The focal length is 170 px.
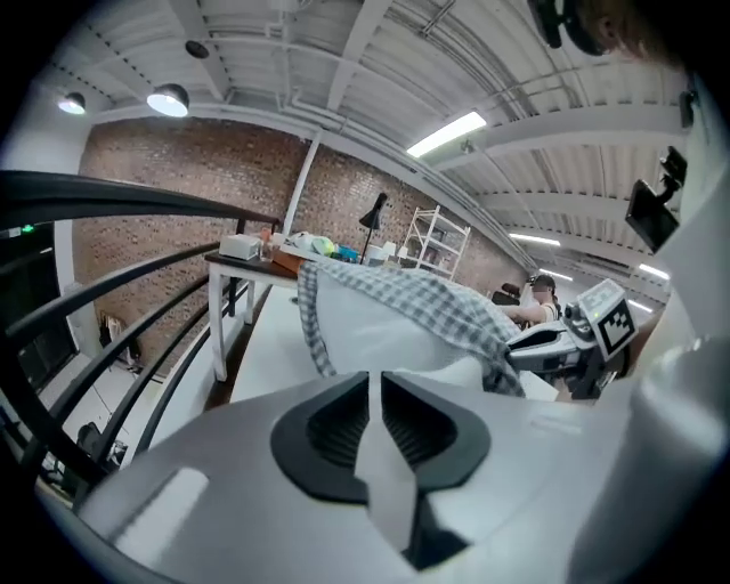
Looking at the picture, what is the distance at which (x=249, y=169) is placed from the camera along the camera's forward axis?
6.698 ft

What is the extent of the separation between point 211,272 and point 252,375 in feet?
2.317

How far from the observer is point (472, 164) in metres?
2.352

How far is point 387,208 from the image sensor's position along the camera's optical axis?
9.857 feet

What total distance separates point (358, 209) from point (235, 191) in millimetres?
2048

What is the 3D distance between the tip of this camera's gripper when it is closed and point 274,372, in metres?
0.194

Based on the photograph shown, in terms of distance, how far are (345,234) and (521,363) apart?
9.823 ft

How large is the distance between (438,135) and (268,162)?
7.987 feet

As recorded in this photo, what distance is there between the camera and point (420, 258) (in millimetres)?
2804

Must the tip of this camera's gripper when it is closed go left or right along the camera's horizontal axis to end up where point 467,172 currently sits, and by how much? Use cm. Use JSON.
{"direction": "right", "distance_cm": 182.4}

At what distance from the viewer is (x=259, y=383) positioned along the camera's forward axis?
0.189 meters

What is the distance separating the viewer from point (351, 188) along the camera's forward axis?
2.693 m

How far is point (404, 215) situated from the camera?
315.9cm

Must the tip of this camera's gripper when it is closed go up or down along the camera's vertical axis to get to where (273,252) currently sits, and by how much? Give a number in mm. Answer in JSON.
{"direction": "up", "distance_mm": 241}

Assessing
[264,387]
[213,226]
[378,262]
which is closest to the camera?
[264,387]

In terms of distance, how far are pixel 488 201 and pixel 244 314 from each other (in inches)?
180.66

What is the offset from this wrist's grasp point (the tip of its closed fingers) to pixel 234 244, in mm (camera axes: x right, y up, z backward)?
(-616, 252, -538)

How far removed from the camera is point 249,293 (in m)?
1.316

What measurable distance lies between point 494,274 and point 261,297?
234.41 inches

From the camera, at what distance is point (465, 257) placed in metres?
4.067

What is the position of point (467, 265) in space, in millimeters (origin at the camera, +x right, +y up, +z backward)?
(2545, 620, -4173)

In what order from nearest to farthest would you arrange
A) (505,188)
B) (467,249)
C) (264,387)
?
(264,387) < (505,188) < (467,249)

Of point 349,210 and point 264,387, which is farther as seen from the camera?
point 349,210

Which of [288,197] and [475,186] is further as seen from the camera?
[475,186]

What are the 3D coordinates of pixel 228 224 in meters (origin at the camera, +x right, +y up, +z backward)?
(-2.238, 1.027, -2.201)

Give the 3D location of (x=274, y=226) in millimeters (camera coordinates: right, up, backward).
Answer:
(-1443, 944, -2337)

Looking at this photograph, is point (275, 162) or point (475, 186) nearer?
point (275, 162)
